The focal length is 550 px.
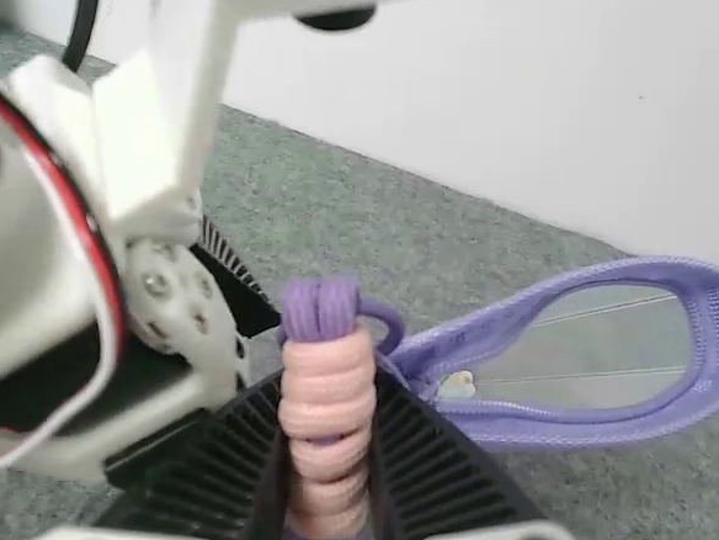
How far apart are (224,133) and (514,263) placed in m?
0.28

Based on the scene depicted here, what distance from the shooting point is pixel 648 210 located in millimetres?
472

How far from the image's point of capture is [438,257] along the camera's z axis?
0.44 m

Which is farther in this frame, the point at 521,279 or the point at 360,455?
the point at 521,279

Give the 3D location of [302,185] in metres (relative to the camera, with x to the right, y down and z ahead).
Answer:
(-0.049, -0.072, 0.474)

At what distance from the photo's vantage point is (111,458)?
0.387ft

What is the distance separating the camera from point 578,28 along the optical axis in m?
0.41

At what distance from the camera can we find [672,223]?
0.47 metres

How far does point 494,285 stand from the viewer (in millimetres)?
431

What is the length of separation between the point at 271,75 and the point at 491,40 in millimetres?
202

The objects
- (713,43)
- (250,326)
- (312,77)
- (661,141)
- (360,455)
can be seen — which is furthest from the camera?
(312,77)

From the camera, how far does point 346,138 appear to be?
0.53 meters

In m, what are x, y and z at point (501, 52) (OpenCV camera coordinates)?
(0.112, -0.171, 0.433)

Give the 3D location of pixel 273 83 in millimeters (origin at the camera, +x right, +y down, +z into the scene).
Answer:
(-79, -173, 516)

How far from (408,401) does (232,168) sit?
39.7cm

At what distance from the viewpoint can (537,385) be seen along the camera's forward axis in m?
0.37

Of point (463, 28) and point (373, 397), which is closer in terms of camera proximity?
point (373, 397)

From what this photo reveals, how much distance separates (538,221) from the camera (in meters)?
0.50

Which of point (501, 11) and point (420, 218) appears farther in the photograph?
point (420, 218)

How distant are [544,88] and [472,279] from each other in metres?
0.16

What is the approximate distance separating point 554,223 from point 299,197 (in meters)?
0.24

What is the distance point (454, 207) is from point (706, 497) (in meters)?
0.28

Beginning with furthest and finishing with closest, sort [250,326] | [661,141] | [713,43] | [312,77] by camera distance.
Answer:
[312,77]
[661,141]
[713,43]
[250,326]
